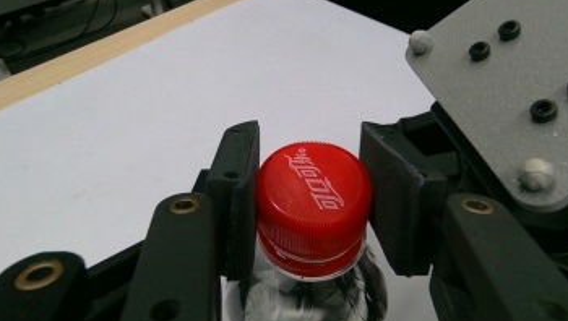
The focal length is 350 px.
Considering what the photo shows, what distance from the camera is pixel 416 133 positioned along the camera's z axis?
150 mm

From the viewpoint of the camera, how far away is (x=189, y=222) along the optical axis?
0.220 feet

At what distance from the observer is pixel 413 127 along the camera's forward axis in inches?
5.94

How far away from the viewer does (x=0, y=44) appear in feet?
4.943

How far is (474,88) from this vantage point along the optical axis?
0.090 meters

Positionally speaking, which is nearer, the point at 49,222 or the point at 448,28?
the point at 448,28

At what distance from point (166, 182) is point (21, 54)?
1.581 m

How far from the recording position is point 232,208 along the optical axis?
8.0cm

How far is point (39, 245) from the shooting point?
0.949ft

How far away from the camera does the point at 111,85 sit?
42.0cm

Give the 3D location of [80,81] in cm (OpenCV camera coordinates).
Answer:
(-24.7, -9.6, 42.5)

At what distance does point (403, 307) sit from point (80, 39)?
5.699 ft

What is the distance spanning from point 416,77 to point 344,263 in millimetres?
382

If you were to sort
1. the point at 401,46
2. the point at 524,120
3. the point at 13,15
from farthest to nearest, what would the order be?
the point at 13,15
the point at 401,46
the point at 524,120

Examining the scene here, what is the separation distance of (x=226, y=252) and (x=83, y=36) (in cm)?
181.3

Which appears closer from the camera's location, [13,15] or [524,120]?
[524,120]

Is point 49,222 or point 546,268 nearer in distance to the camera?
point 546,268

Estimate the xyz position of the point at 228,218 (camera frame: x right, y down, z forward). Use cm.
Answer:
(-1.3, 1.3, 8.1)

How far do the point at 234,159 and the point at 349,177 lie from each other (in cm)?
3.2

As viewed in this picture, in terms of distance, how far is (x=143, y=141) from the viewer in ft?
1.187

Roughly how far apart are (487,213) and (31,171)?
0.389 m

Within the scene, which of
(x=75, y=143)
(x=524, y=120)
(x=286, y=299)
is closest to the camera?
(x=524, y=120)

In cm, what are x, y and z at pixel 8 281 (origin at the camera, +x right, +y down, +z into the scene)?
(-4.3, 1.9, 5.6)
